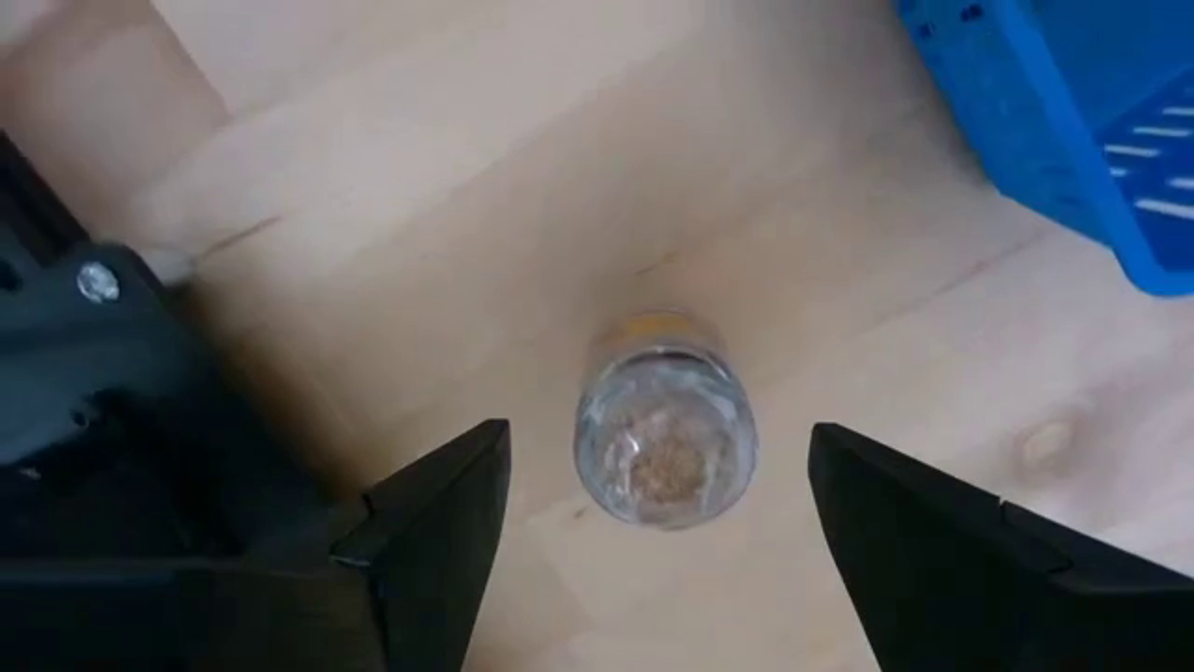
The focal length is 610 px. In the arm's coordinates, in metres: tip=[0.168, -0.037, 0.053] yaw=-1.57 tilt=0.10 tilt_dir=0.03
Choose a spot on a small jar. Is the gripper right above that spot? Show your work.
Small jar: pixel (665, 420)
Going straight down, the gripper lands at: (653, 423)
Offset right in the picture ≈ 0.003 m
Offset up in the picture ≈ 0.000 m
Picture right, in the arm's axes = (cos(yaw), sin(yaw)) = (cos(-1.57), sin(-1.57)) = (0.001, -1.000)
Picture up, in the arm's axes = (-sin(yaw), cos(yaw)) = (1.000, 0.001)
Move = offset right × picture right + offset up × picture up = 0.003 × (0.001, -1.000) + 0.000 × (1.000, 0.001) = (0.000, -0.003) m
Goal = tip + move = (0.168, -0.037) + (0.000, -0.003) = (0.168, -0.040) m
Length of the move = √(0.000² + (-0.003)²) = 0.003 m
Lined up (within 0.02 m)? 0.003 < 0.02, so yes
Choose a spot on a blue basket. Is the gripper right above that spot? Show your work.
Blue basket: pixel (1064, 155)
Going straight down, the gripper lands at: (653, 423)
Offset right in the picture ≈ 0.071 m
Offset up in the picture ≈ 0.050 m
Picture right, in the arm's axes = (cos(yaw), sin(yaw)) = (cos(-1.57), sin(-1.57)) = (0.001, -1.000)
Picture up, in the arm's axes = (-sin(yaw), cos(yaw)) = (1.000, 0.001)
Move = offset right × picture right + offset up × picture up = 0.071 × (0.001, -1.000) + 0.050 × (1.000, 0.001) = (0.050, -0.071) m
Goal = tip + move = (0.168, -0.037) + (0.050, -0.071) = (0.218, -0.108) m
Length of the move = √(0.050² + (-0.071)²) = 0.087 m
Lined up (within 0.02 m)? 0.087 ≥ 0.02, so no
